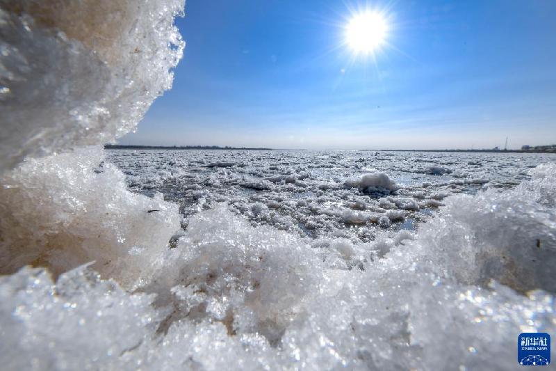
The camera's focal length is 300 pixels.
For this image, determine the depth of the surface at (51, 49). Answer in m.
0.873
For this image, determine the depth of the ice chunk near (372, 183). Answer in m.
3.274
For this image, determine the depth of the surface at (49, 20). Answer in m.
0.882
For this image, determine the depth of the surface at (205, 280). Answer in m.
1.011
